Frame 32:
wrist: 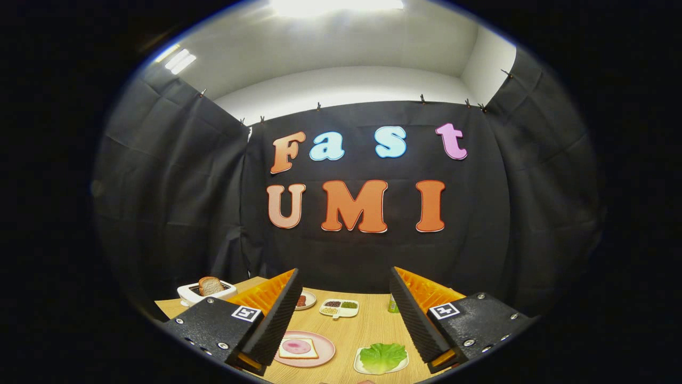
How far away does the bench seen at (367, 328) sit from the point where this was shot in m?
Approximately 0.431 meters.

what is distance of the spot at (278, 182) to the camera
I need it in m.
Approximately 1.166 meters.

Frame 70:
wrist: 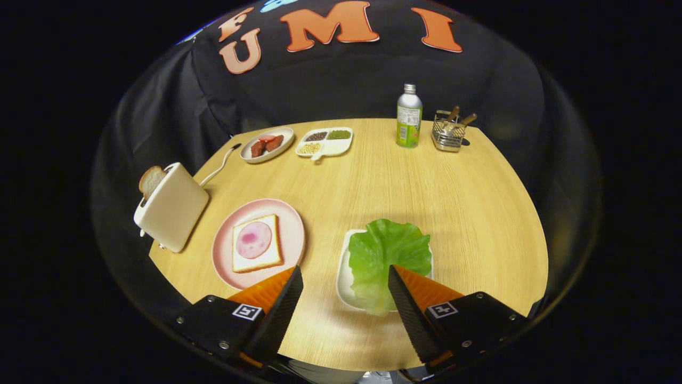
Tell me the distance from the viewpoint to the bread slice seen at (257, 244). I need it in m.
Approximately 0.265 meters.

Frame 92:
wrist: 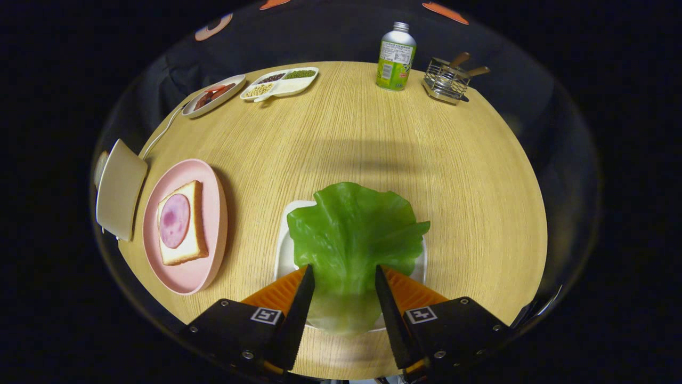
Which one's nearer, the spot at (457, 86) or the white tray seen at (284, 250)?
The white tray seen at (284, 250).

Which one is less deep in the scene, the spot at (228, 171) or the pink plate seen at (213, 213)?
The pink plate seen at (213, 213).

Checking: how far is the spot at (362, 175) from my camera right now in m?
Approximately 0.196 meters.

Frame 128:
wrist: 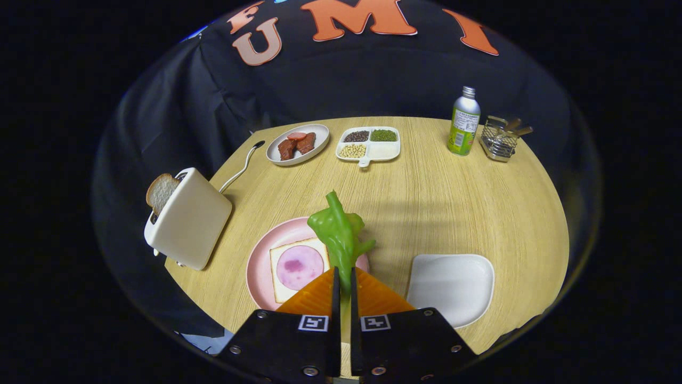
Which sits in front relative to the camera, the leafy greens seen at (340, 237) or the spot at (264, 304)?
The leafy greens seen at (340, 237).

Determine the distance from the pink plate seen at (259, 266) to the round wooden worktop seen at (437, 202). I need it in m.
Approximately 0.340 meters.

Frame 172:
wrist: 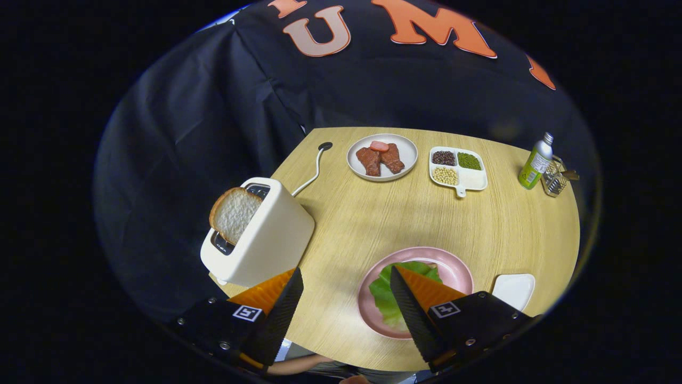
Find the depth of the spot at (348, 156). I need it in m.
Approximately 0.493 meters.

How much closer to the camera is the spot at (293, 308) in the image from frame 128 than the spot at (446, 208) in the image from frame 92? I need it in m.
0.100 meters.

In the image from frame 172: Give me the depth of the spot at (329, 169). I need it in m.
Approximately 0.523 meters.

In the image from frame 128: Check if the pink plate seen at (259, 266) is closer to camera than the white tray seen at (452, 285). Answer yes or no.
No.

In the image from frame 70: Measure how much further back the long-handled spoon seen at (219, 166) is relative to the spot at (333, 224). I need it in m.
Approximately 0.232 meters.

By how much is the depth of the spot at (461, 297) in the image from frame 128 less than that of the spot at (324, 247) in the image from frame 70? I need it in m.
0.105 meters.

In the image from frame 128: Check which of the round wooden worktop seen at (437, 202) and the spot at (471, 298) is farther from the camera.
The round wooden worktop seen at (437, 202).

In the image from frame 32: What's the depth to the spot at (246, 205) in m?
Approximately 1.187 meters.

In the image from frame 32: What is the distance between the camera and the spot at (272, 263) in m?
Approximately 1.089 meters.

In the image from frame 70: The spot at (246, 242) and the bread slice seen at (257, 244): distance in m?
Approximately 0.024 meters.

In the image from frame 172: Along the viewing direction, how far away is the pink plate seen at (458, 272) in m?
Approximately 0.233 meters.

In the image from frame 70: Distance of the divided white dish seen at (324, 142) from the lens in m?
Approximately 0.472 meters.

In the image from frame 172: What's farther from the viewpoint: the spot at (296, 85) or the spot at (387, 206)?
The spot at (296, 85).

